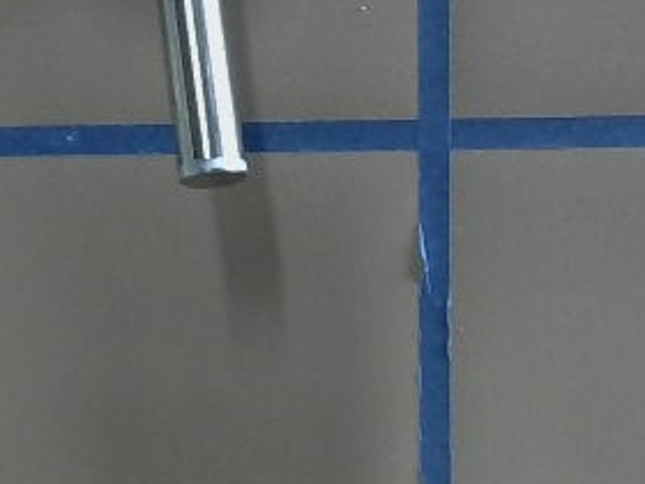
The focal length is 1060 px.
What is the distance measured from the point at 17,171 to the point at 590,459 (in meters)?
0.206

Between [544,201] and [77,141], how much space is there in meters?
0.153

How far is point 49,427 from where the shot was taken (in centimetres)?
35.3

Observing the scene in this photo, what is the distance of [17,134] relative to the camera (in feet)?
1.174

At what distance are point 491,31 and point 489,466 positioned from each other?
0.138m

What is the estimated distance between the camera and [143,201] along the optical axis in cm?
35.1

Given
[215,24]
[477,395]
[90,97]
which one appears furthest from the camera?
[90,97]

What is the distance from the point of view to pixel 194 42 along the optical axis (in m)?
0.296

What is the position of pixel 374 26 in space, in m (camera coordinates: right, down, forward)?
(0.017, -0.069, 0.341)

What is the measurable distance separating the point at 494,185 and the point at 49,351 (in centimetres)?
15.3

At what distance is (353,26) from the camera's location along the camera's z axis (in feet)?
1.123

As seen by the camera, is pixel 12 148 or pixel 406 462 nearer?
pixel 406 462

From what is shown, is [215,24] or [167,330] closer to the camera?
[215,24]

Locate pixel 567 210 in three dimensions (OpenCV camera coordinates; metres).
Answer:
(0.077, -0.010, 0.330)

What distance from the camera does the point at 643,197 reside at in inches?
12.87

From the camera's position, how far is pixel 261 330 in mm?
344

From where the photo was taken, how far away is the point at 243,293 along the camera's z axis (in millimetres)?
345

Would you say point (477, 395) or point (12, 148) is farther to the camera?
point (12, 148)

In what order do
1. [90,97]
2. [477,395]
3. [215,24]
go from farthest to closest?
1. [90,97]
2. [477,395]
3. [215,24]

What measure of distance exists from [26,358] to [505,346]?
0.507 ft

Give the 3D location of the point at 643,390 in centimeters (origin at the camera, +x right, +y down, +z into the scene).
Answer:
(10.0, 4.6, 32.5)

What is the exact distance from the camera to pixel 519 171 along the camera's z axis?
33.3cm

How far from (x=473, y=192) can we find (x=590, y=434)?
84mm
